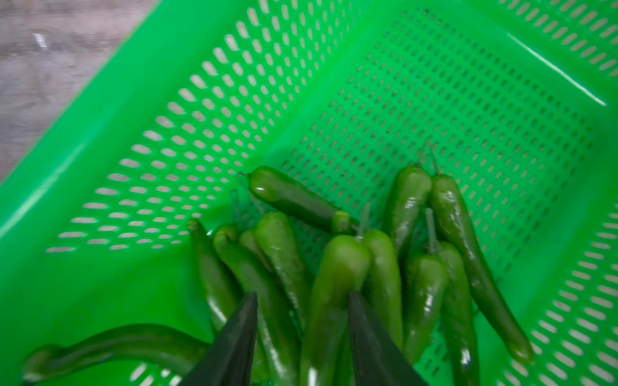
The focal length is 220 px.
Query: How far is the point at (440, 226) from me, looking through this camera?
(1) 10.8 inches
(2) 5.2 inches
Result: 2
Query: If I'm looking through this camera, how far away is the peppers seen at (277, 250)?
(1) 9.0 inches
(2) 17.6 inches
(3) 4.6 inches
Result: 3
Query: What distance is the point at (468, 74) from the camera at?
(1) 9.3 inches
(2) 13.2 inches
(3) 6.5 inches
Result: 3
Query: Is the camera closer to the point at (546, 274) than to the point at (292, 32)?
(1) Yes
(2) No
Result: 2
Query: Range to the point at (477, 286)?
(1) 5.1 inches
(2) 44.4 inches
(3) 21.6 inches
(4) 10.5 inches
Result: 1
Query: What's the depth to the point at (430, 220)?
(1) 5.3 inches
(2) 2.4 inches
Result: 1
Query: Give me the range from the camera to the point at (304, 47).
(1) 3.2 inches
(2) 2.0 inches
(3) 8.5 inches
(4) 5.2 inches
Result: 4
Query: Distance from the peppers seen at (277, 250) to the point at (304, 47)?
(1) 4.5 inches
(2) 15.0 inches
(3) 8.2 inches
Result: 1
